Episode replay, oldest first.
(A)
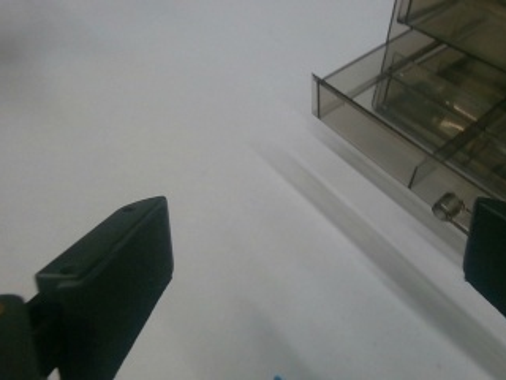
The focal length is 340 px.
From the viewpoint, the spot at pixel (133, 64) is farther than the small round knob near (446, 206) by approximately 7.3 inches.
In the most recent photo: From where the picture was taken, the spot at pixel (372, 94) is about 8.6 inches away.
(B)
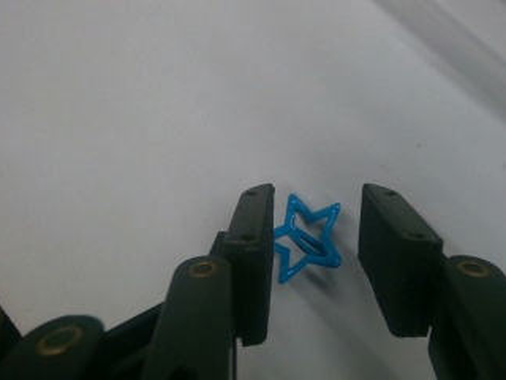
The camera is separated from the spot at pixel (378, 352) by 4.3 inches.
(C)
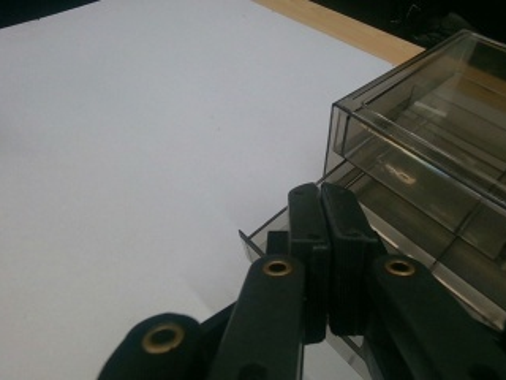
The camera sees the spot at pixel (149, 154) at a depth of 12.1 inches.
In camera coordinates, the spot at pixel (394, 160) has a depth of 6.3 inches.
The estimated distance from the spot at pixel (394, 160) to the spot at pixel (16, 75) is 16.7 inches.
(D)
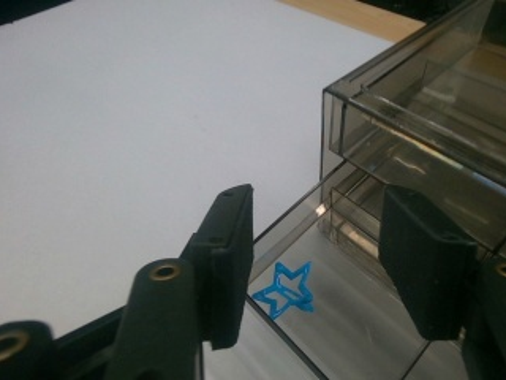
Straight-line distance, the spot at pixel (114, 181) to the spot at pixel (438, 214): 9.3 inches.
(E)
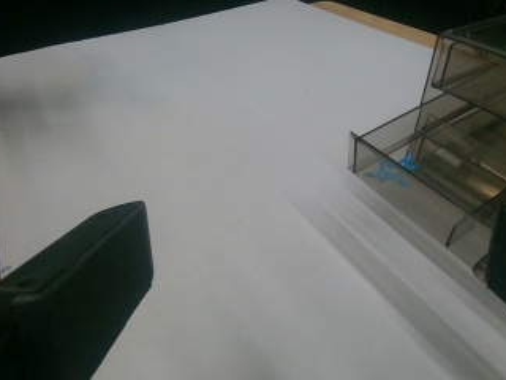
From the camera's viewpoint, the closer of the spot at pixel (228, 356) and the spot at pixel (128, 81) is the spot at pixel (228, 356).
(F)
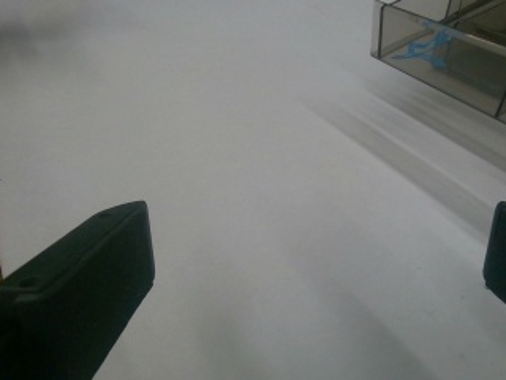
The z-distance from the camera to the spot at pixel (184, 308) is 5.4 inches.
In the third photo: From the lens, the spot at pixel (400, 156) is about 6.1 inches away.
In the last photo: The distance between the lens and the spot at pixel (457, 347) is 4.5 inches.
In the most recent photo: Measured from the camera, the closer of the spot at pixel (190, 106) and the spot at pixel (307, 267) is the spot at pixel (307, 267).
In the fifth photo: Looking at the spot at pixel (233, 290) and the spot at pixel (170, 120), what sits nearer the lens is the spot at pixel (233, 290).
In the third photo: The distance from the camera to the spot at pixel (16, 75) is 15.9 inches.
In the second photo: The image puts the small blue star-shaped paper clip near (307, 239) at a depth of 4.6 inches.
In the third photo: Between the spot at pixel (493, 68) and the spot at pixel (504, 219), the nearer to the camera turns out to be the spot at pixel (504, 219).
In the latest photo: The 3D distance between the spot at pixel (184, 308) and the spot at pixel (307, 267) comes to 2.1 inches.
